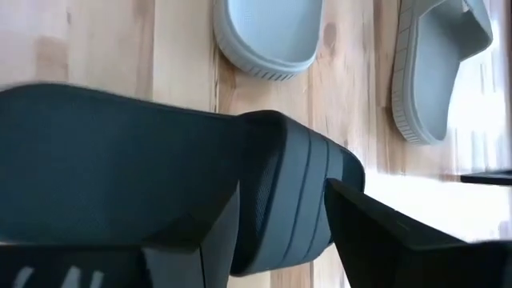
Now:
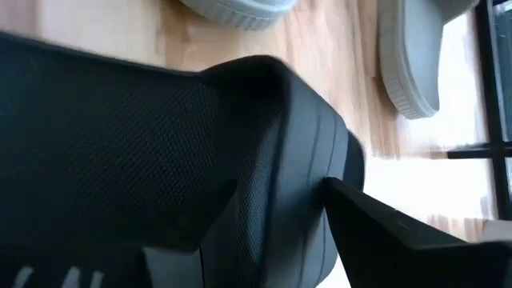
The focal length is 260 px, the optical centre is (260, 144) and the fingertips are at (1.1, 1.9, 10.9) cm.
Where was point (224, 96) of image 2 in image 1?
[248, 130]
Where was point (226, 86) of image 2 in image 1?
[250, 125]
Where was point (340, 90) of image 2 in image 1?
[351, 118]
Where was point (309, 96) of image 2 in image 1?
[302, 131]
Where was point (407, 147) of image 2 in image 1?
[415, 168]
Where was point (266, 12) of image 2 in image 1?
[290, 71]
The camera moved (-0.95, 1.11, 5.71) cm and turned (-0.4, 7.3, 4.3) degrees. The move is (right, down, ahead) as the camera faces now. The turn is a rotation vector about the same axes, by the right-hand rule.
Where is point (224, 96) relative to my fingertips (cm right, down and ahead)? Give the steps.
Match in image 1: (248, 130)
Lens distortion: small
With the camera's turn undone = (248, 130) rotated by (0.4, -7.3, -4.3) degrees = (213, 130)
Parallax in y = 130 − 96 = 34 px
Pixels from centre = 130 − 144 = -14 px
Depth = (focal length × move down − pixels from centre × move ahead) ÷ parallax = (260 × 1.11 − (-14) × 5.71) ÷ 34 = (288.6 − (-79.94)) ÷ 34 = 368.54 ÷ 34 = 10.8 cm
Right of the camera = (x − centre x) × depth ÷ focal length = (224 − 260) × 10.8 ÷ 260 = -1.5 cm
Down from the camera = (y − centre y) × depth ÷ focal length = (96 − 144) × 10.8 ÷ 260 = -2.0 cm
Offset = (right, down, depth) − fingertips = (-1.5, -2.0, 10.8) − (1.1, 1.9, 10.9) = (-2.6, -3.9, -0.1) cm
Between the fingers? no
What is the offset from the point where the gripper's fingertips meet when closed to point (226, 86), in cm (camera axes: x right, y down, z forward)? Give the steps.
Match in image 1: (250, 125)
Lens distortion: small
With the camera's turn undone = (250, 125) rotated by (0.4, -7.3, -4.3) degrees = (215, 125)
Parallax in y = 125 − 86 = 39 px
Pixels from centre = 125 − 144 = -19 px
Depth = (focal length × move down − pixels from centre × move ahead) ÷ parallax = (260 × 1.11 − (-19) × 5.71) ÷ 39 = (288.6 − (-108.49)) ÷ 39 = 397.09 ÷ 39 = 10.2 cm
Right of the camera = (x − centre x) × depth ÷ focal length = (226 − 260) × 10.2 ÷ 260 = -1.3 cm
Down from the camera = (y − centre y) × depth ÷ focal length = (86 − 144) × 10.2 ÷ 260 = -2.3 cm
Offset = (right, down, depth) − fingertips = (-1.3, -2.3, 10.2) − (1.1, 1.9, 10.9) = (-2.4, -4.2, -0.7) cm
Between the fingers? no
